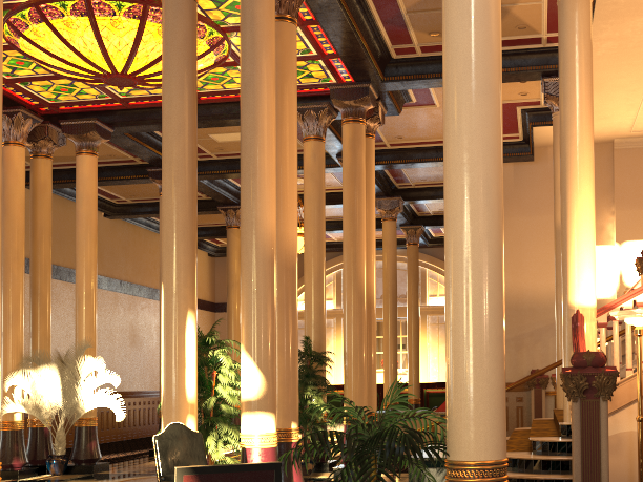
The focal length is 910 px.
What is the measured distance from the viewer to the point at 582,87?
9.44 meters

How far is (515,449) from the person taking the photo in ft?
30.8

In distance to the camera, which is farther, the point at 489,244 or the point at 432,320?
the point at 432,320

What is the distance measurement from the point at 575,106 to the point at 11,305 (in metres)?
9.68

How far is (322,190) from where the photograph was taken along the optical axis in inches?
592

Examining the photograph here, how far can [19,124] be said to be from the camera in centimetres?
1545

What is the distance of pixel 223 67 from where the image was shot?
47.1ft

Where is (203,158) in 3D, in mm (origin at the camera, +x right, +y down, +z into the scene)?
(-2460, -1699, 19854)

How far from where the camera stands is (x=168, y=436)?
7.51 meters

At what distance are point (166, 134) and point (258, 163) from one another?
102 centimetres

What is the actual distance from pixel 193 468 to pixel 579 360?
3532mm

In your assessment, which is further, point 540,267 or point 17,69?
point 540,267

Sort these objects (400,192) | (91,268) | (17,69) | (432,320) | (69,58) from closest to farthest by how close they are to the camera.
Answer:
(69,58) → (17,69) → (91,268) → (400,192) → (432,320)

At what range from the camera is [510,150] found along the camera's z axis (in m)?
18.5

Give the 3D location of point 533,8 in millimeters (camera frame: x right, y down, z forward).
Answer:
(2731, -3000, 12120)

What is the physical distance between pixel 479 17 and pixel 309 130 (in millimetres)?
9818

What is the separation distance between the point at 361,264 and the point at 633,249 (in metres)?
7.32

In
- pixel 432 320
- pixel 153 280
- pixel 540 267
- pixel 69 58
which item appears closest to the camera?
pixel 69 58

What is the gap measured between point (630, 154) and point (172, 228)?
40.2 feet

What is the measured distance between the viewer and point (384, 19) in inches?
493

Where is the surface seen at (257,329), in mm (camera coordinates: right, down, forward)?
(-601, 870, 9008)

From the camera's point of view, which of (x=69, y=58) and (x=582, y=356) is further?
(x=69, y=58)

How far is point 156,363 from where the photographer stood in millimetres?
27325
